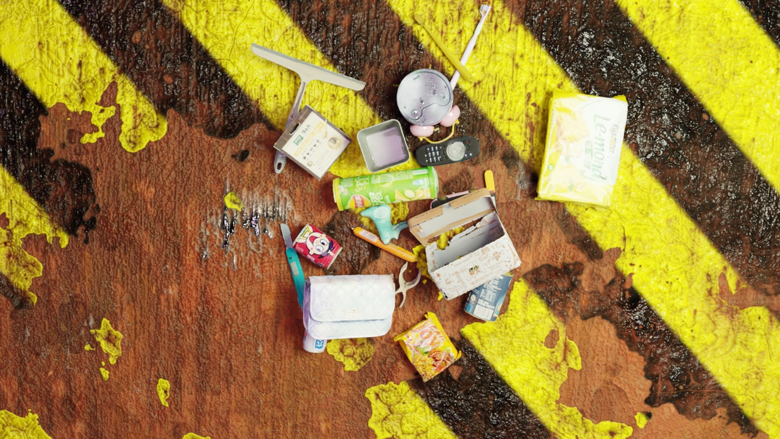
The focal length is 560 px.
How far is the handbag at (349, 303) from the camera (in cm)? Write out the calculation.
Endpoints: (302, 307), (394, 307)
True size ≈ 19.7 cm
Size in pixels = 394 - 302 = 92 px
Depth = focal length × true size / size in pixels = 560 × 19.7 / 92 = 119.9 cm
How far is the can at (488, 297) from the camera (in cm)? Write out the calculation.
Endpoints: (507, 272), (489, 321)
True size ≈ 11.3 cm
Size in pixels = √((507 - 489)² + (321 - 272)²) = 52 px
Depth = focal length × true size / size in pixels = 560 × 11.3 / 52 = 121.7 cm
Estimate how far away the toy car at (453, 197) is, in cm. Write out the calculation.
Endpoints: (430, 207), (472, 190)
True size ≈ 9.9 cm
Size in pixels = √((472 - 430)² + (207 - 190)²) = 45 px
Depth = focal length × true size / size in pixels = 560 × 9.9 / 45 = 123.2 cm
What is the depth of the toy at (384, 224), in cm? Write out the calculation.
Endpoints: (371, 206), (397, 239)
True size ≈ 9.1 cm
Size in pixels = √((397 - 371)² + (239 - 206)²) = 42 px
Depth = focal length × true size / size in pixels = 560 × 9.1 / 42 = 121.3 cm
